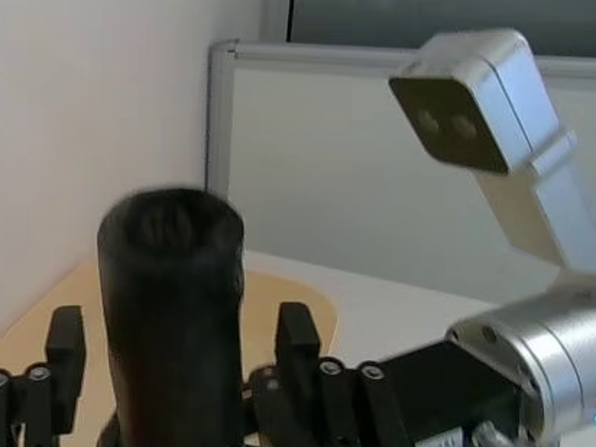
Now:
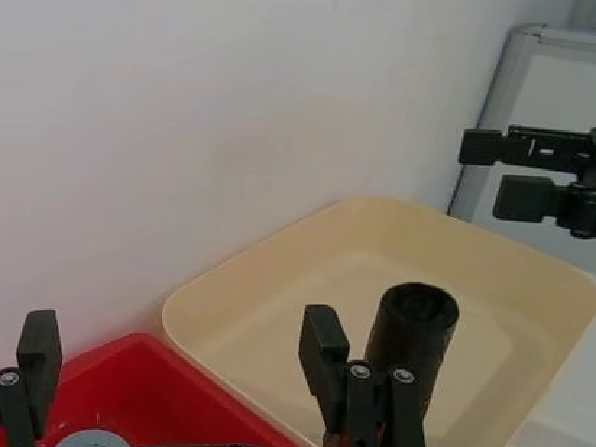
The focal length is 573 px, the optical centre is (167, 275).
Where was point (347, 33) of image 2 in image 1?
[24, 97]
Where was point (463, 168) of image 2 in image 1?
[205, 183]
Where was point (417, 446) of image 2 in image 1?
on the gripper
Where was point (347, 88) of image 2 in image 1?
[46, 152]
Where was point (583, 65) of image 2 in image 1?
[278, 74]
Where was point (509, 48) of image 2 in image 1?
[214, 65]
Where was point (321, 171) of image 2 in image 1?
[45, 243]
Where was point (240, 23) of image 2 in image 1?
out of view
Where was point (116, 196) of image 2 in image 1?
out of view
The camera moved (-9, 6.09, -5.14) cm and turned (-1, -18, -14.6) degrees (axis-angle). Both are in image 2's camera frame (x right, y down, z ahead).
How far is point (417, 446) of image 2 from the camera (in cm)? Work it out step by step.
Match in image 1: it moves with the camera, so can't triangulate
Depth ~ 12.9 cm
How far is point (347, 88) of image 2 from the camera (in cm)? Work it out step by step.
Match in image 1: (46, 152)
Lens distortion: small
With the camera's turn undone = (46, 152) rotated by (1, 18, 14.6) degrees = (262, 139)
Parallax in x = 262 - 347 = -85 px
Pixels from centre = 262 - 167 = 95 px
Depth = (focal length * move right - pixels from centre * move ahead) / parallax = (573 * (-9) - 95 * (-5.14)) / (-85) = (-5157 - (-488.3)) / (-85) = -4668.7 / (-85) = 54.9 cm
